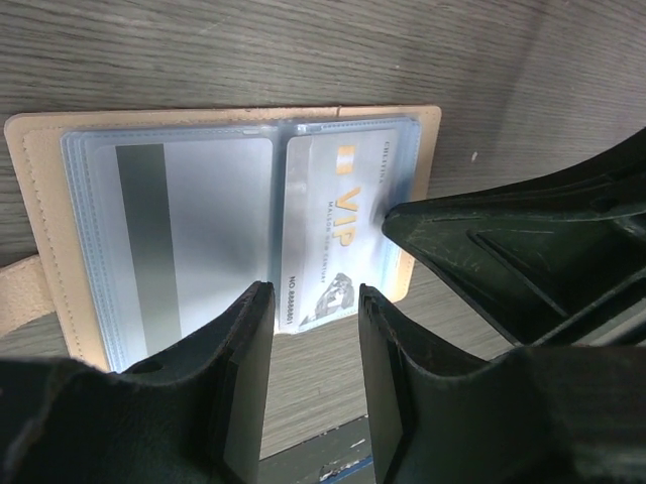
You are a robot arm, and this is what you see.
In the comparison between the point at (x=73, y=284) and the point at (x=490, y=88), the closer to the camera is the point at (x=73, y=284).
From the viewpoint of this photo, the point at (x=443, y=141) is 0.192 meters away.
From where the picture was taken, the point at (x=581, y=145) is about 0.267 meters away.
The distance from the camera to the point at (x=211, y=365) is 0.072 meters.
Along the camera's viewing axis, the point at (x=106, y=53) is 0.105 meters out.
The actual distance between the point at (x=106, y=53) and the point at (x=490, y=88) is close to 0.166 meters.
